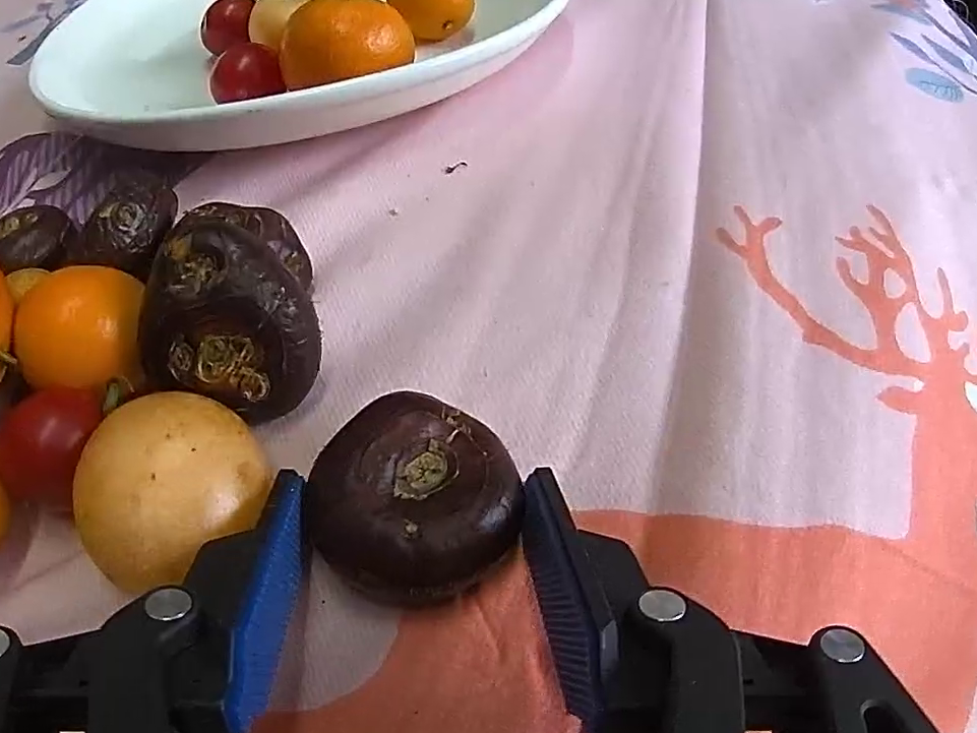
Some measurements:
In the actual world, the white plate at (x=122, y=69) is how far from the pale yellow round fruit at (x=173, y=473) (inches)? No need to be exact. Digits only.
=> 10
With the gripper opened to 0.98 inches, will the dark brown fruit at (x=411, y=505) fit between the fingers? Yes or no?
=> No.
